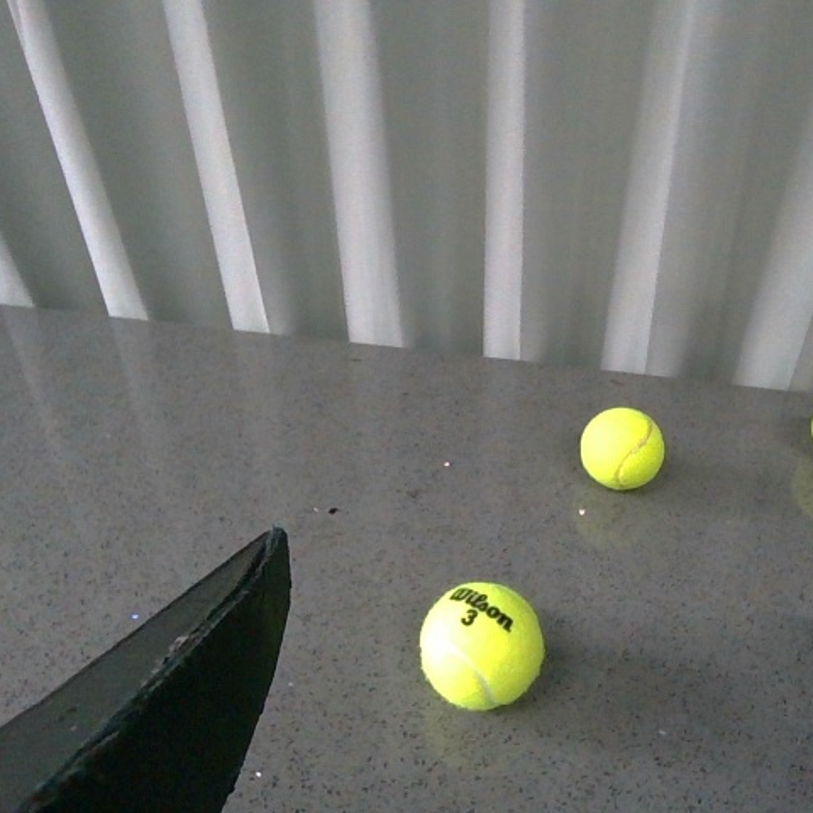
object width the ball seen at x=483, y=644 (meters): 0.066
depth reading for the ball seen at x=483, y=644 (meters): 0.348
